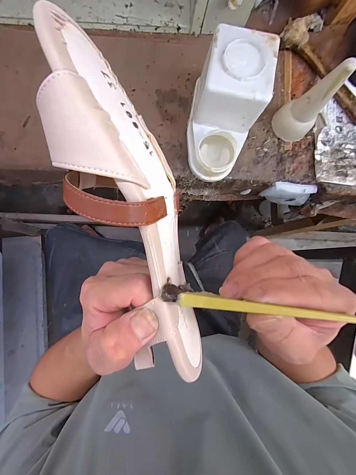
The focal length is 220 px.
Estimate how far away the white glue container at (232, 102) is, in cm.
36.7
